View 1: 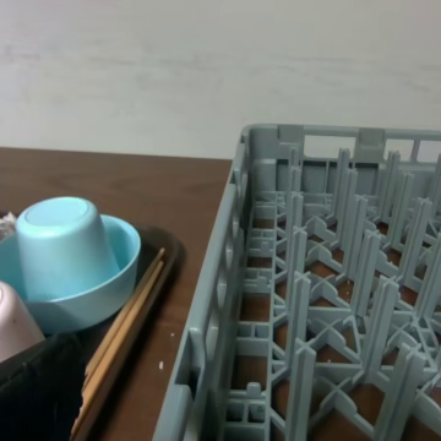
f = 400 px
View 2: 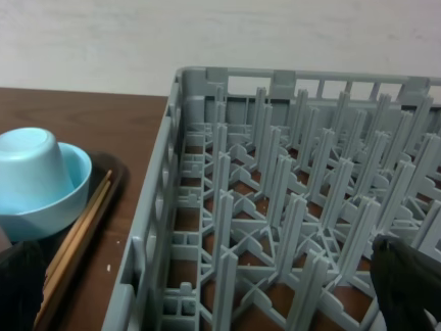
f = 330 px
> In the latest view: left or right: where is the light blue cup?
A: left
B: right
A
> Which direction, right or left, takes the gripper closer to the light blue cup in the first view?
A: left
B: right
A
